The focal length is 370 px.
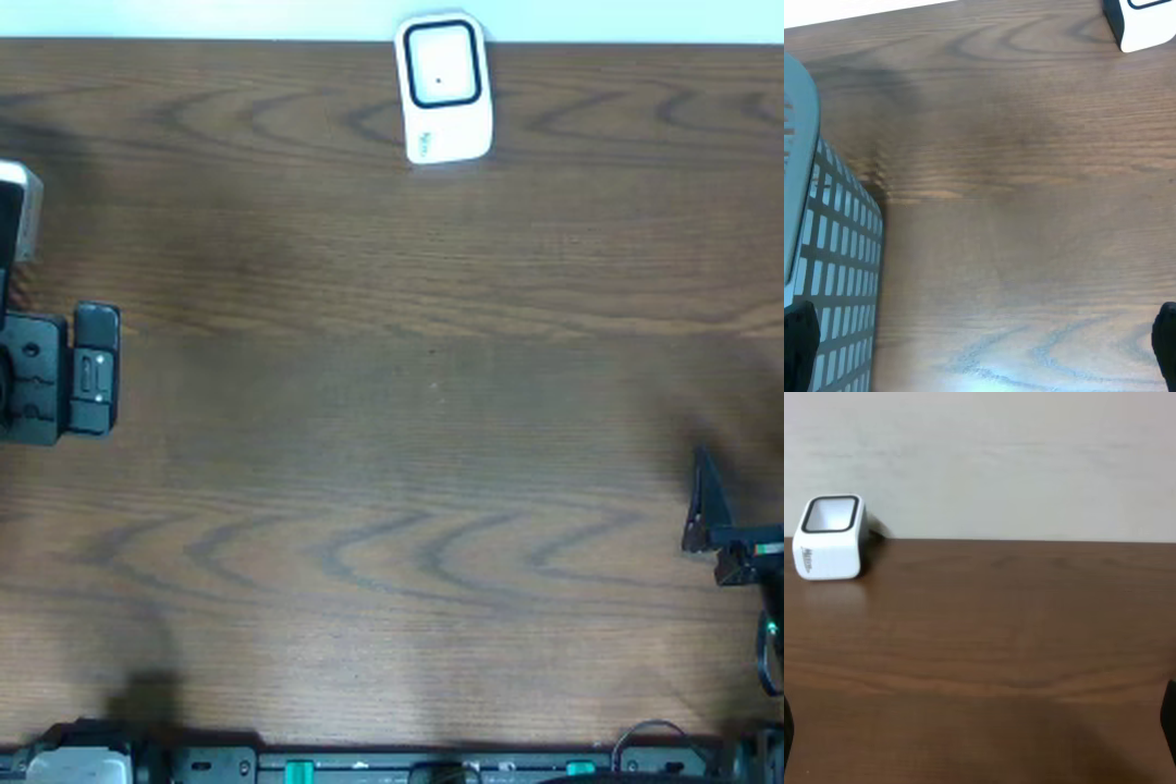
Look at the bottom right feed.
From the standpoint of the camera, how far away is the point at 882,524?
621 millimetres

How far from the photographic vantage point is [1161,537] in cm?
60.9

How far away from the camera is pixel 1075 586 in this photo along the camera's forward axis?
1.612ft

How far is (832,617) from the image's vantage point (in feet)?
1.402

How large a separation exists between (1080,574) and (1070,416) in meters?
0.228

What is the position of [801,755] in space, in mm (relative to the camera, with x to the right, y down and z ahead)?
(-134, 126, 270)

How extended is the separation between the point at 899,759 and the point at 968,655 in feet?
0.410

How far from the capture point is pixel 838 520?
1.666ft

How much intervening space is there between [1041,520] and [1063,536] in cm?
4.8

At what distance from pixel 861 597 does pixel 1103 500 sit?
1.296 feet

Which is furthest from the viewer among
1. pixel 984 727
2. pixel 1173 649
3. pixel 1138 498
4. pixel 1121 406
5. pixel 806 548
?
pixel 1138 498

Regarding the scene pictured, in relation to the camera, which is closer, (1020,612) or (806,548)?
(1020,612)

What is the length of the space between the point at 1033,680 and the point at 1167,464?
1.360 feet

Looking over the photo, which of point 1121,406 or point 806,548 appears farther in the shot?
point 1121,406

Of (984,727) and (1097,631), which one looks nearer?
(984,727)

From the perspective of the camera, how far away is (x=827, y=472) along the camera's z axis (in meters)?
0.582

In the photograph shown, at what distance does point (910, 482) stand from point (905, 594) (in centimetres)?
21.1

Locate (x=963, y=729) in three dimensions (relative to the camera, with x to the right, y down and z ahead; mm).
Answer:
(-14, 113, 292)

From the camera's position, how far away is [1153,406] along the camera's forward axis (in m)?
0.517

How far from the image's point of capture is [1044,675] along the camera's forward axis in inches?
13.57

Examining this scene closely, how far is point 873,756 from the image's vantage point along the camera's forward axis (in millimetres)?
271

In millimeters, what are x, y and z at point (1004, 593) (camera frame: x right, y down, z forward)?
(31, 7, 474)

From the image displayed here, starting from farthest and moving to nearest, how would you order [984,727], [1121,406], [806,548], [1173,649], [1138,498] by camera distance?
[1138,498] > [1121,406] > [806,548] > [1173,649] > [984,727]
